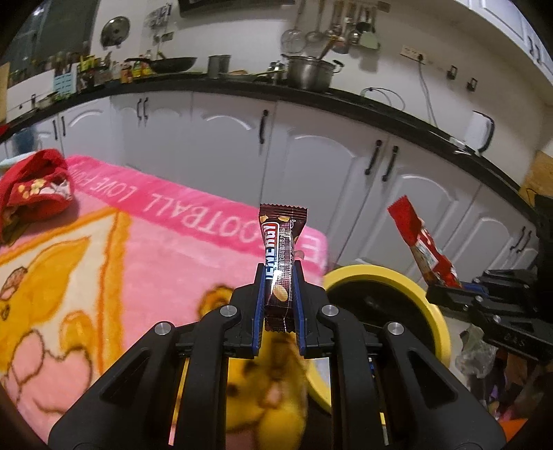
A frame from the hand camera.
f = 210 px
Q1. Under 200 millimeters from the camera, the pink bear-print blanket near (138, 242)?
A1. no

Q2. Verify: the brown candy bar wrapper near (282, 249) has smaller depth from the camera than the bin near (408, 283).
A2. yes

Q3. The surface at (152, 158) is how far from the camera, in mm? No need to be exact. Leave out the unit.
A3. 1047

Q4. Find how much deeper the surface at (356, 218) is than the surface at (305, 211) in this image. I need it in mm. No need to be exact. Leave out the unit.
A4. 614

Q5. I want to know how far the surface at (280, 144) is from the camera. I need it in mm. No need to be exact. Leave out the unit.
A5. 724

Q6. the surface at (216, 71) further from lens than the surface at (371, 286)
A6. yes

Q7. how far away is the surface at (325, 153) from the camera in this shot
I need it in mm. No need to be exact. Leave out the unit.
A7. 679

